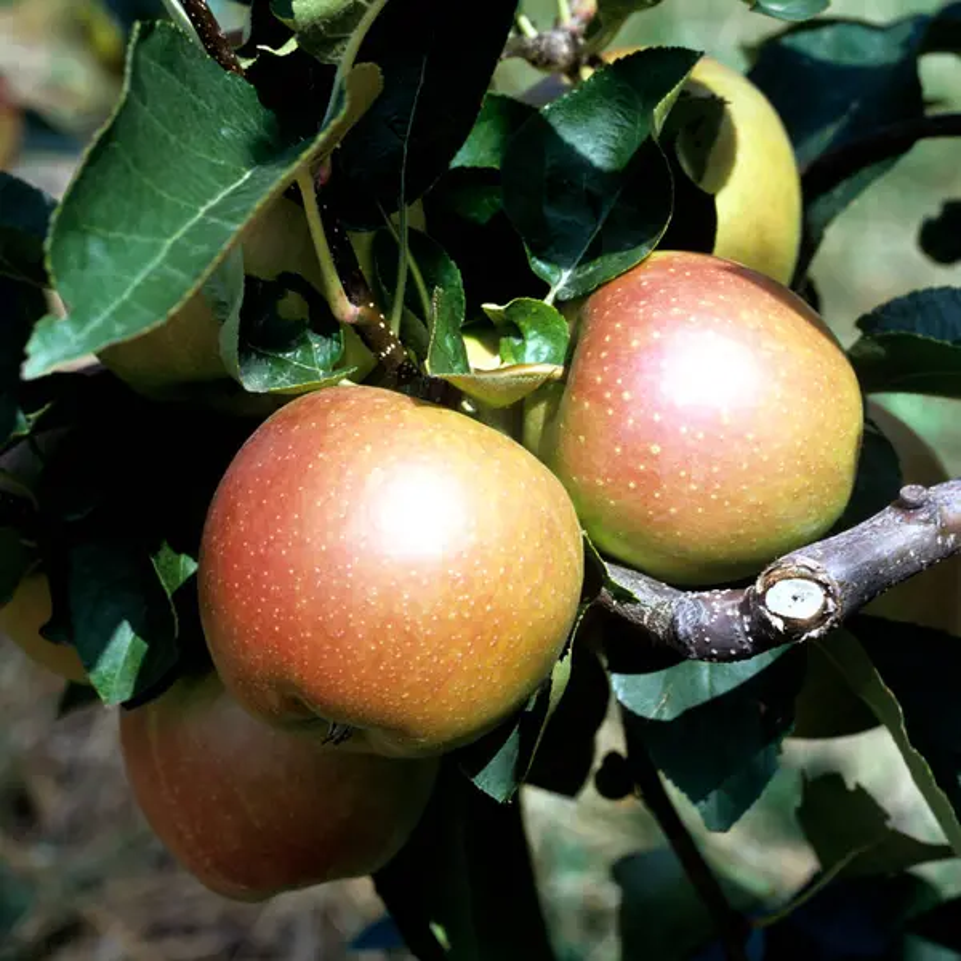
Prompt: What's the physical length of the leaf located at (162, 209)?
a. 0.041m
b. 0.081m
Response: b

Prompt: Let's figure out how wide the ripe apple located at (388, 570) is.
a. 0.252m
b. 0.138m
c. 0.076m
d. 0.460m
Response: c

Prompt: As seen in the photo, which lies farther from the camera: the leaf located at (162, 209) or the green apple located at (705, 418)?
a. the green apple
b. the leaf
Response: a

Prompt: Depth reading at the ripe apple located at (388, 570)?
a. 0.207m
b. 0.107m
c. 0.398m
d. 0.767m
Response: c

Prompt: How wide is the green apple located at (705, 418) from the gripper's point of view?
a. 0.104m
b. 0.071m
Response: b

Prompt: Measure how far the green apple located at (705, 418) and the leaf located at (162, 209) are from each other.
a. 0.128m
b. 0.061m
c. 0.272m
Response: a

